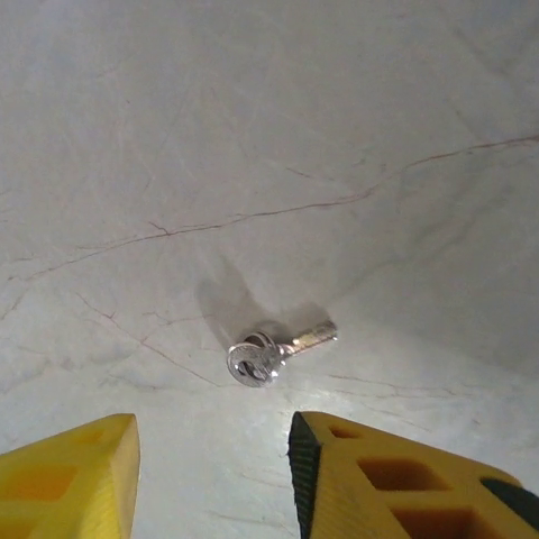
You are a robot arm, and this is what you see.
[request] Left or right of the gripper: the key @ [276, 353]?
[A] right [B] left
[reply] A
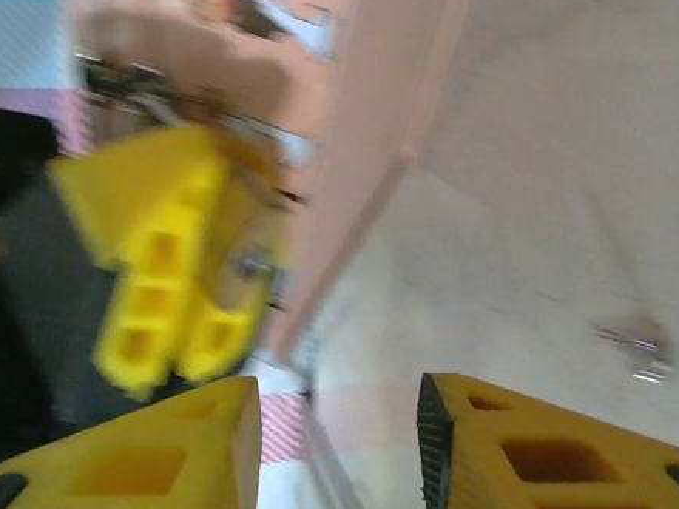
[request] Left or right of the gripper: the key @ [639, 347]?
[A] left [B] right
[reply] B
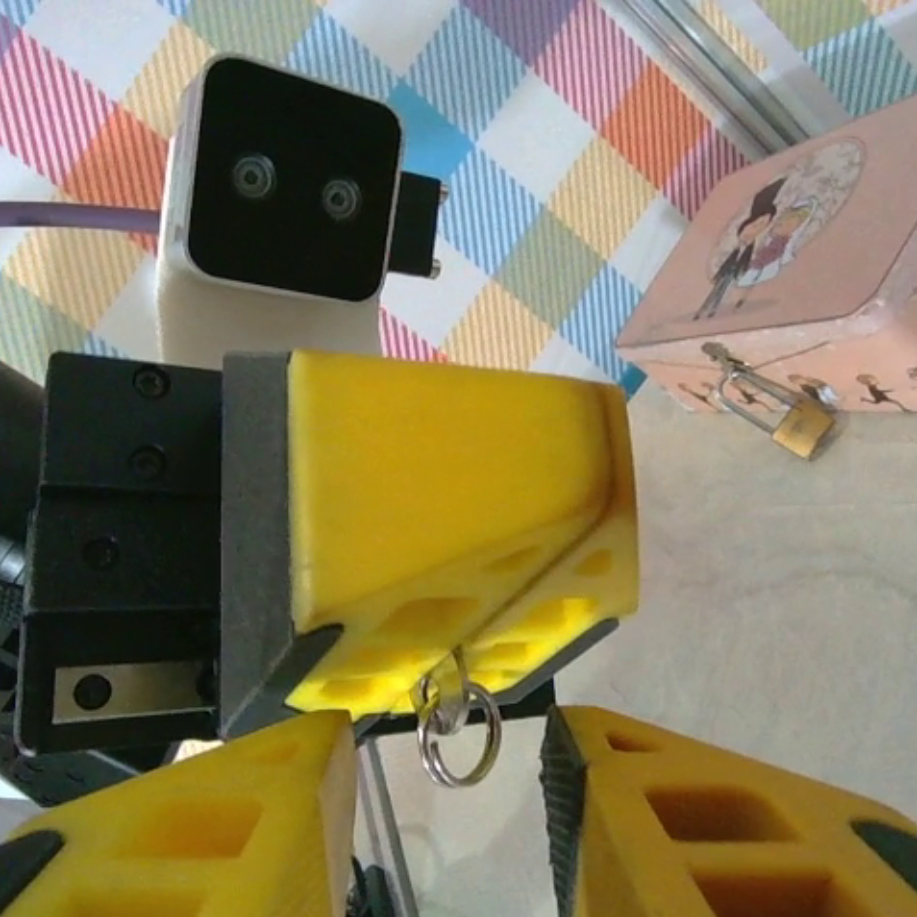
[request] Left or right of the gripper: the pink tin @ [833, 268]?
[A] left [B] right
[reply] B
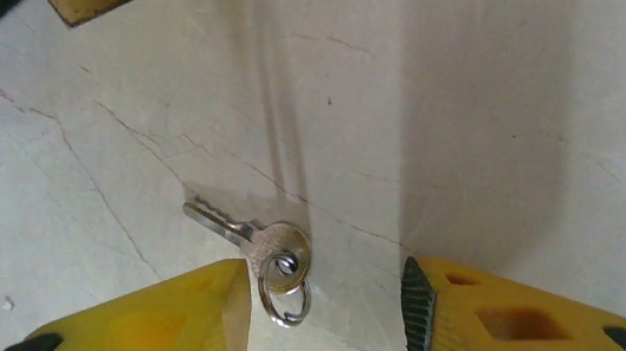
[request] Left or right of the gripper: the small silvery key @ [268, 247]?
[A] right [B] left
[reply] B
